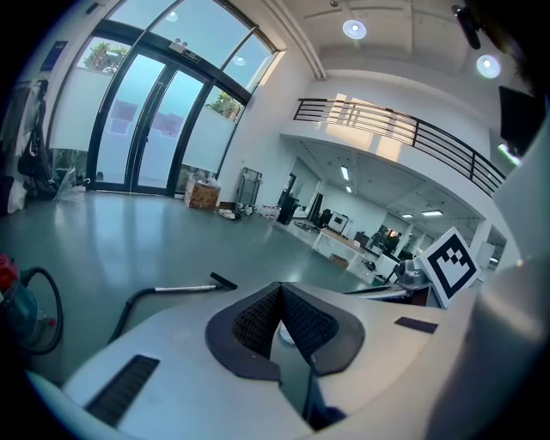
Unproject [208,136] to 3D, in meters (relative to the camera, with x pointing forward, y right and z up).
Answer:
(2.199, -1.424, 1.706)

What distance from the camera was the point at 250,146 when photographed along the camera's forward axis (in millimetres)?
2845

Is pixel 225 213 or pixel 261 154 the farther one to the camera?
pixel 261 154

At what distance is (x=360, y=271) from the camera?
3345 mm

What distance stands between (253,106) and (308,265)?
3.45 m

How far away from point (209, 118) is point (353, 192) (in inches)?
273.77

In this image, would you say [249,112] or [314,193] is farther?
[314,193]

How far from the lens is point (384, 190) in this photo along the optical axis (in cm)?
408.2

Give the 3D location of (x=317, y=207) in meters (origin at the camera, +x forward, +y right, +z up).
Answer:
(6.708, 2.100, 0.632)

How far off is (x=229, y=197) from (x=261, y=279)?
234.9 cm

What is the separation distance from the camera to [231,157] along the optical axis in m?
2.65

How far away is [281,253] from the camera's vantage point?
6.744 feet

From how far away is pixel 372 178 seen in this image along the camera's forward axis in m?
3.76

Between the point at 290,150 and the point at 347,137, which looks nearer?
the point at 347,137

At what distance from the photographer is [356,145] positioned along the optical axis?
2.22m

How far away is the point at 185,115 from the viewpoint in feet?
5.40

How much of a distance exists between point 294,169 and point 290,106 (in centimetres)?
236.0

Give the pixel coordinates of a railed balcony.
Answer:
[403,129]
